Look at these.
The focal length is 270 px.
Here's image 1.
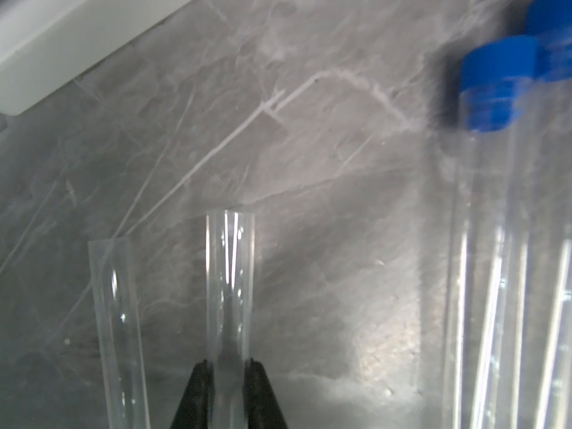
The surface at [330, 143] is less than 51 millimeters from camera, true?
no
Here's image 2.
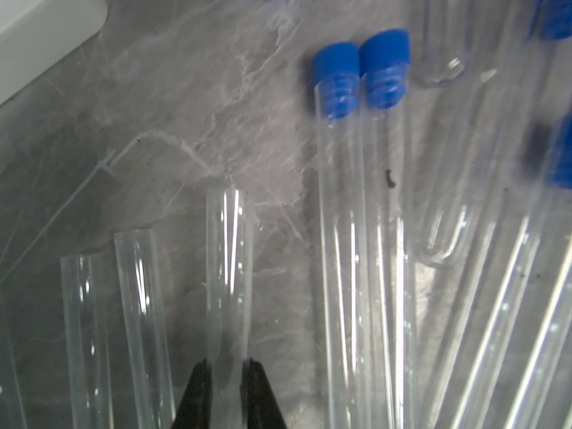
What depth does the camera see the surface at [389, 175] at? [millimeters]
I'd say 111 millimeters.
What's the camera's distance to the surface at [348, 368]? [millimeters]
I'd say 109 millimeters.
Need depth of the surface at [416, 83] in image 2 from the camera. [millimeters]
About 112 millimeters.
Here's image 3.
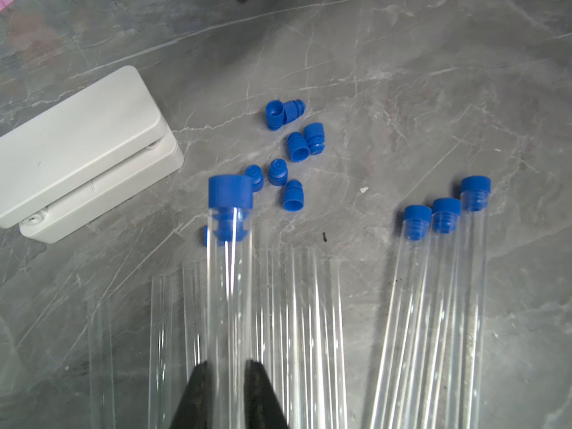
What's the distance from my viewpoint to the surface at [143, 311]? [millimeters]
Roughly 184 millimeters from the viewpoint.
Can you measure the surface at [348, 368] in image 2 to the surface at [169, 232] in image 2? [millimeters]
About 87 millimeters.
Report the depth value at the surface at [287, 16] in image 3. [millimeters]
It's about 282 millimeters away.
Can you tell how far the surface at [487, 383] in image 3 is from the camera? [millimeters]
Roughly 183 millimeters.
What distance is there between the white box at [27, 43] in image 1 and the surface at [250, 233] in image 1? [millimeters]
I get 98 millimeters.
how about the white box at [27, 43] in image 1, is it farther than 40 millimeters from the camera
yes
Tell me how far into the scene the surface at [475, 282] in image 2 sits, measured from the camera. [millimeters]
Its depth is about 112 millimeters.
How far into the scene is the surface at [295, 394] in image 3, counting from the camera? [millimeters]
Somewhere near 174 millimeters.
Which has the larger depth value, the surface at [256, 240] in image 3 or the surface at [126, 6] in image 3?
The surface at [126, 6] in image 3, it's more distant.
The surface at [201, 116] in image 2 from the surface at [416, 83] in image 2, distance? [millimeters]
Close to 82 millimeters.
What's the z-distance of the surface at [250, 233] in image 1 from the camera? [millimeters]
Depth: 100 millimeters.
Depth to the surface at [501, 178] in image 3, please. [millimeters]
The depth is 228 millimeters.
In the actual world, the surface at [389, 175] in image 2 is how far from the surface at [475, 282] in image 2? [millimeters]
Roughly 47 millimeters in a straight line.
